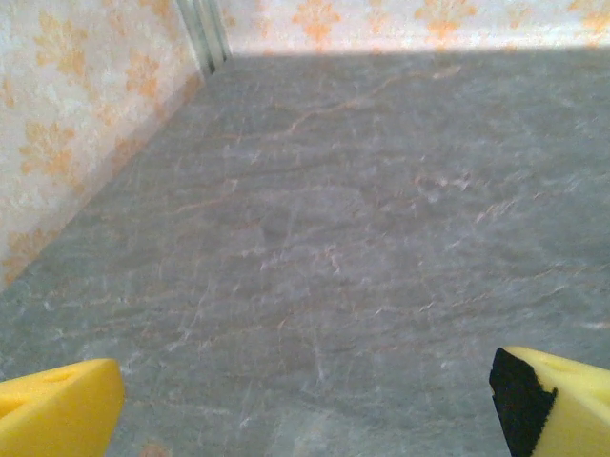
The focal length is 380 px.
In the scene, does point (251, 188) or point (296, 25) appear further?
point (296, 25)

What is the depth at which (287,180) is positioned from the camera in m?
0.302

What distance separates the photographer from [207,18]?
1.521 feet

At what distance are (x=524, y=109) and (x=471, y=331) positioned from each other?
0.732ft

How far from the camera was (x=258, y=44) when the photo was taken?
485mm

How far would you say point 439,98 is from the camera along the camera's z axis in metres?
0.350

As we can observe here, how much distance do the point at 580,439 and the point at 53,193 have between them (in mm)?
390

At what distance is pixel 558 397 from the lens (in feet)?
0.225

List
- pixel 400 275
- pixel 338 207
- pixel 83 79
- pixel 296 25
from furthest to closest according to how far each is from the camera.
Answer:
pixel 296 25 → pixel 83 79 → pixel 338 207 → pixel 400 275

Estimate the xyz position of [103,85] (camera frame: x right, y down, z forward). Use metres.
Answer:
(-0.196, -0.144, 0.370)

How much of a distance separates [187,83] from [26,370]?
38.0cm

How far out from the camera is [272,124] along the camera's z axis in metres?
0.365

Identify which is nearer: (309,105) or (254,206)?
(254,206)

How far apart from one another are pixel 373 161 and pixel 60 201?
0.933ft

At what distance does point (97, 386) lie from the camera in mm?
84

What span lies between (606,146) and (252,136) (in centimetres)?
28.4

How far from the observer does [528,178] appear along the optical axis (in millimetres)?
262

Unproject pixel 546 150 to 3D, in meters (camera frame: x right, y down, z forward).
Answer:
(0.184, -0.059, 0.278)

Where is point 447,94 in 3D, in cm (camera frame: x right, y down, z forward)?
(13.9, -12.7, 35.2)

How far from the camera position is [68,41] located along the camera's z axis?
330 millimetres

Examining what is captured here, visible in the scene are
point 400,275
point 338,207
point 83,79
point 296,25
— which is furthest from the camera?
point 296,25

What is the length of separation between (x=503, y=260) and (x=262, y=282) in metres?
0.146
